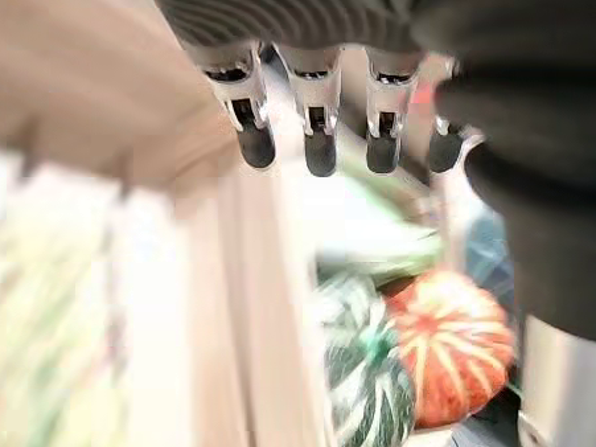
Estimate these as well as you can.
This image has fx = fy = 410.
Question: I want to know how far pixel 78,303 is from the camera. Measure in centimetres. Just the number.
Answer: 32.9

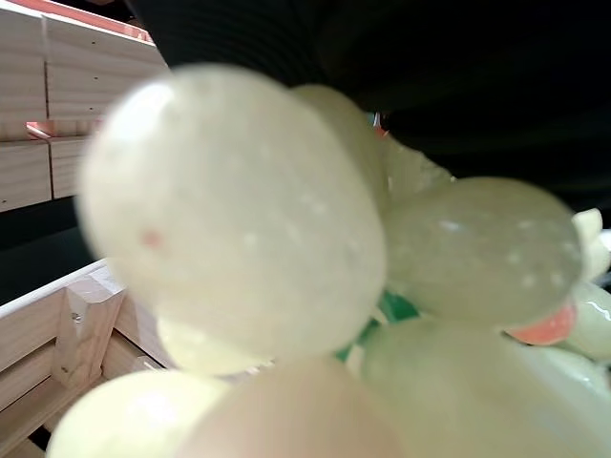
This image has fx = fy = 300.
Question: I want to know how far pixel 410,282 is from the camera. Measure in centimetres. Just the number.
Answer: 7.8

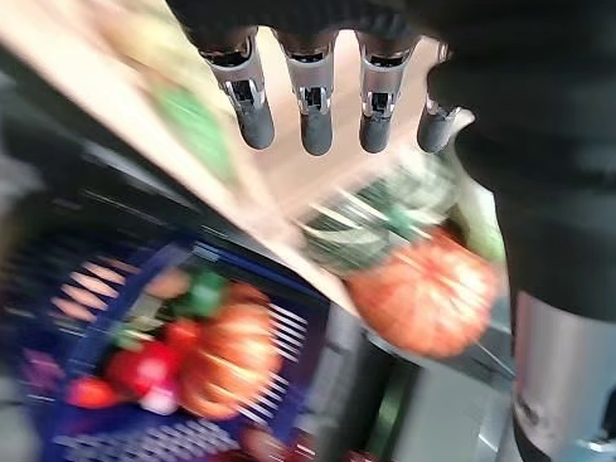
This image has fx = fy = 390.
Question: I want to know how far pixel 541,369 is from the camera. Measure in centimetres. Just the number.
Answer: 8.4

